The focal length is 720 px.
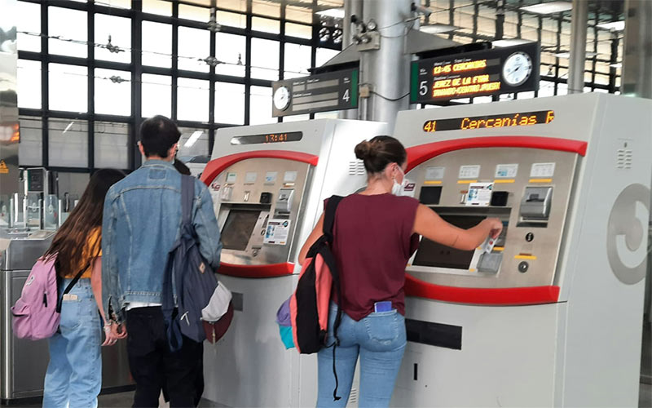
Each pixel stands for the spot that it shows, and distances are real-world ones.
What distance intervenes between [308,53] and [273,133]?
12.0 m

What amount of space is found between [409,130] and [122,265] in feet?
4.53

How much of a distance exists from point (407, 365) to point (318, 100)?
2169 millimetres

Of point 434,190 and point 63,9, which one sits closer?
point 434,190

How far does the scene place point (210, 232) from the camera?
9.61 ft

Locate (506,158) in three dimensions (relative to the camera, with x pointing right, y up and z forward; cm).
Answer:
(72, 18, 286)

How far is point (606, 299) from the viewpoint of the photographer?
2.71 m

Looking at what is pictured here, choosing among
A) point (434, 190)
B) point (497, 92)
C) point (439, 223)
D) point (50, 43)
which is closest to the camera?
point (439, 223)

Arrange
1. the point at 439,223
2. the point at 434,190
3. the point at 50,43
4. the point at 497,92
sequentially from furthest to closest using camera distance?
the point at 50,43, the point at 497,92, the point at 434,190, the point at 439,223

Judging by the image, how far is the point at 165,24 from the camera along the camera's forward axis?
1409 centimetres

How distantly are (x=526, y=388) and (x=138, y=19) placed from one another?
1271 centimetres

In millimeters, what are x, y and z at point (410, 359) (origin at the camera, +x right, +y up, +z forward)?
(358, -659, 3055)

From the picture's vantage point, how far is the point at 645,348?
15.4 ft

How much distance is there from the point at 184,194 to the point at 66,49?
37.6ft

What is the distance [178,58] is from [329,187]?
1121 cm

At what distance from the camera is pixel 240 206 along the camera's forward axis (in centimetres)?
407

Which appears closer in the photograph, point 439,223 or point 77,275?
point 439,223

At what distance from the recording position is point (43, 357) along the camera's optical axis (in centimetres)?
441

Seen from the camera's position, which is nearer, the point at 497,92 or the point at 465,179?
the point at 465,179

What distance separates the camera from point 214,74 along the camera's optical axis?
14508 millimetres

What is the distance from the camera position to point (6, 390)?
4340mm

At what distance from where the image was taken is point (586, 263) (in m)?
2.62

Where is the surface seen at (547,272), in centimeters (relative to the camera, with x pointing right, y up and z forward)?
(79, -25, 257)
